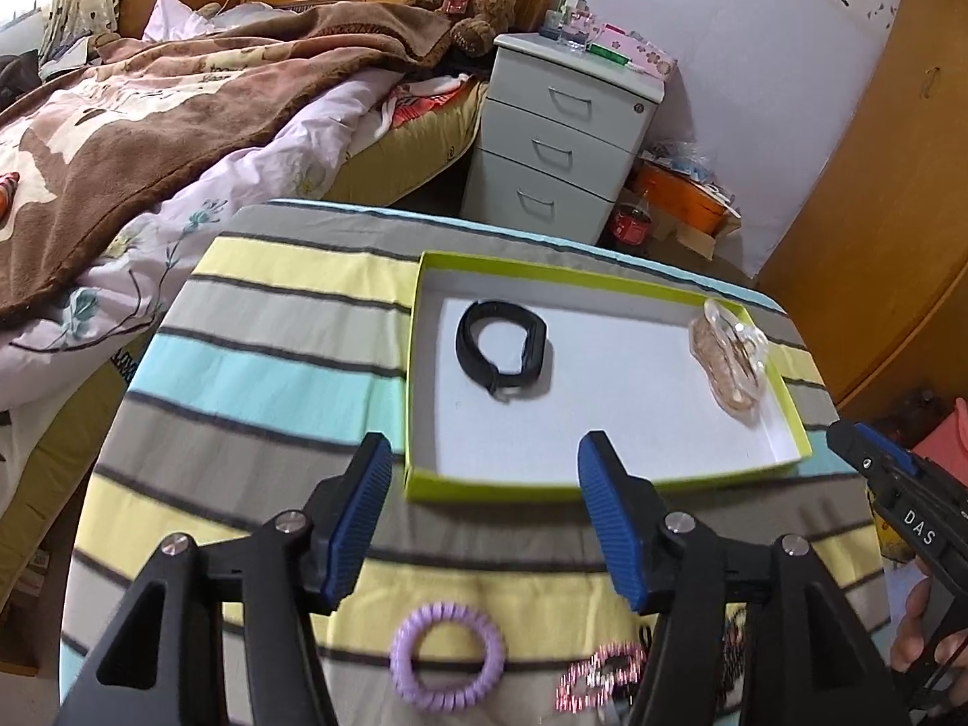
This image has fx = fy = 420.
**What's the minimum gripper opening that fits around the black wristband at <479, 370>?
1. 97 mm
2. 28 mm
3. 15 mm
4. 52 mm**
4. 52 mm

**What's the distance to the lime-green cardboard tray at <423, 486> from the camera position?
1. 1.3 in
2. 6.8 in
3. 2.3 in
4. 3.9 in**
2. 6.8 in

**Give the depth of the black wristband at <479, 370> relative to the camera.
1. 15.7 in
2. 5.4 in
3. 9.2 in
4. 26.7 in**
3. 9.2 in

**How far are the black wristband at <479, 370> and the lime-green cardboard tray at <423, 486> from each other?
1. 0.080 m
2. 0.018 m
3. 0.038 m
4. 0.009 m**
1. 0.080 m

